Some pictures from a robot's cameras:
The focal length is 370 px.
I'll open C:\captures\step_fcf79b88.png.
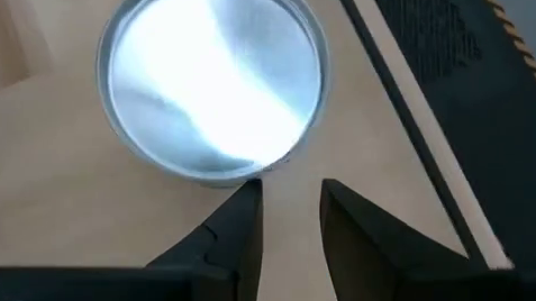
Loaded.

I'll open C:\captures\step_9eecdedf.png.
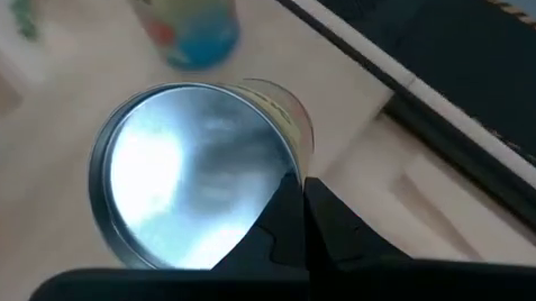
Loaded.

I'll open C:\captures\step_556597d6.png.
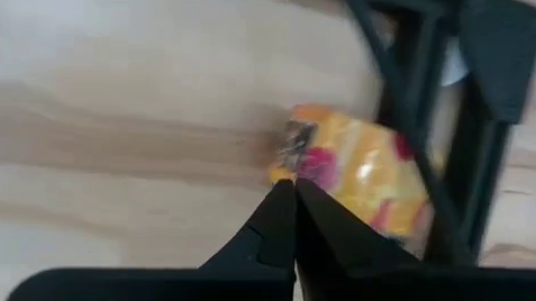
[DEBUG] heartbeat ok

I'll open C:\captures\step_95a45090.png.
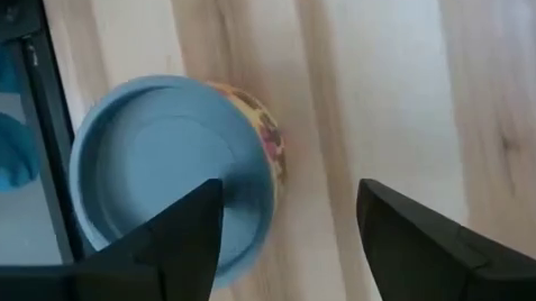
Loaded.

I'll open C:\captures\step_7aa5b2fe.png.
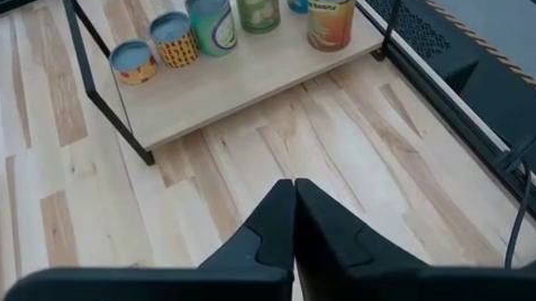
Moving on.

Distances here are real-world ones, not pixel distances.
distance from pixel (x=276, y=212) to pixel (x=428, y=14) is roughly 112.1 cm
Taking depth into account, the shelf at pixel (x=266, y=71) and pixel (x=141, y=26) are 30.1 cm apart.
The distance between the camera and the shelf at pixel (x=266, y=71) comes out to 54.8 cm.
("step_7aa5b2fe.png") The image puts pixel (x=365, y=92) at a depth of 56.9 cm.
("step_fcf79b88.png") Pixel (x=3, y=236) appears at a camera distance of 18.1 cm.
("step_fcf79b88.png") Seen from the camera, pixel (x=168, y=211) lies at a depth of 19.2 cm.
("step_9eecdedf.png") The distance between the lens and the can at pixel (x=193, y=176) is 13.0 cm.
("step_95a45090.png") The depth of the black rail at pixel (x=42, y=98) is 14.8 cm.
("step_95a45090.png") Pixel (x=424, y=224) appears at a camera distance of 7.7 cm.
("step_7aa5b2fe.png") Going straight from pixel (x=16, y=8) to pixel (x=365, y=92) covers 74.0 cm.
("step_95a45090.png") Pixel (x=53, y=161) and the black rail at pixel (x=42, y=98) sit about 2.7 cm from each other.
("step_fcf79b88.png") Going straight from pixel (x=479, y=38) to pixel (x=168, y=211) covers 60.3 cm.
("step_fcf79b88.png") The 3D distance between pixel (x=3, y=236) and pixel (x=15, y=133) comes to 5.3 cm.
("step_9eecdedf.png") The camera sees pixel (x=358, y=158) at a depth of 29.7 cm.
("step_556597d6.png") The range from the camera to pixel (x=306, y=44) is 17.3 cm.
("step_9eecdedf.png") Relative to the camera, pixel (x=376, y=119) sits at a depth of 30.5 cm.
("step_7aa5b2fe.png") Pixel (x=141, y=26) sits 68.4 cm from the camera.
